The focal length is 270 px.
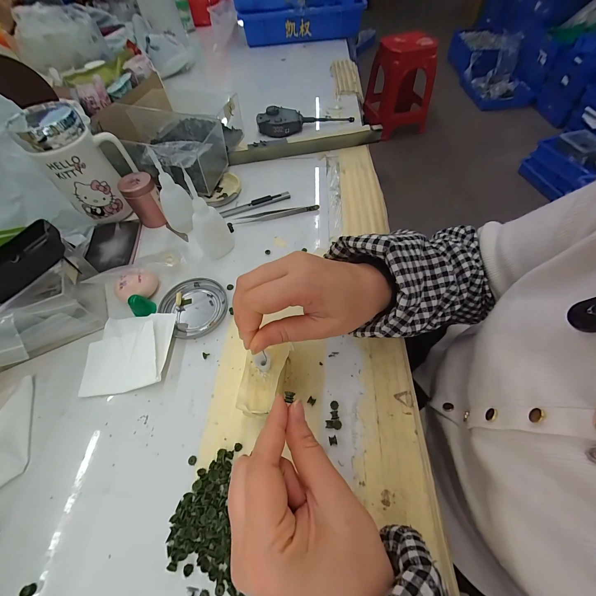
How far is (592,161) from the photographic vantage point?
1.37 meters

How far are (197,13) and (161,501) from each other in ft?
4.74

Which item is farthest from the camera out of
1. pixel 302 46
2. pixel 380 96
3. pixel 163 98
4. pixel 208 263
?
pixel 380 96

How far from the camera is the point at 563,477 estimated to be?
161mm

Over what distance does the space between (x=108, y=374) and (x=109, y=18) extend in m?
0.86

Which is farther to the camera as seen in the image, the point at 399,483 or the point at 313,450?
the point at 399,483

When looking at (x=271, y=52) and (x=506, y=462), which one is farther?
(x=271, y=52)

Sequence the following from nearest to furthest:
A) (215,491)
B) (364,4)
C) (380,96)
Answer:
1. (215,491)
2. (364,4)
3. (380,96)

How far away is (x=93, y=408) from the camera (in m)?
0.27

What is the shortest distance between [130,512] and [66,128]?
0.42 metres

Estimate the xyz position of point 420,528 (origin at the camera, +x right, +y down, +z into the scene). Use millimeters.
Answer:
(93, 176, 203)

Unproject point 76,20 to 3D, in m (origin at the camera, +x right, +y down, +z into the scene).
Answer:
(-0.414, -0.520, 0.500)

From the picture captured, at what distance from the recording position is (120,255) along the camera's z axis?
0.37m

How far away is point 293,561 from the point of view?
121 mm

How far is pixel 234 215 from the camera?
0.40m

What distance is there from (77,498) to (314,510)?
0.728ft

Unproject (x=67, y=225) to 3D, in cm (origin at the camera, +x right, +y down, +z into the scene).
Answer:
(-33.4, -10.5, 38.7)

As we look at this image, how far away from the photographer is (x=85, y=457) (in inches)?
9.60

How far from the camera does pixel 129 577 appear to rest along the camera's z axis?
0.20 metres

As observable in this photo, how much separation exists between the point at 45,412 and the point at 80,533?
121 millimetres

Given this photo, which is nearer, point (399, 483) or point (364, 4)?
point (399, 483)

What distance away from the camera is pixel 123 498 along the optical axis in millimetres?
225

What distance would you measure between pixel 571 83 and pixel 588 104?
1.066ft
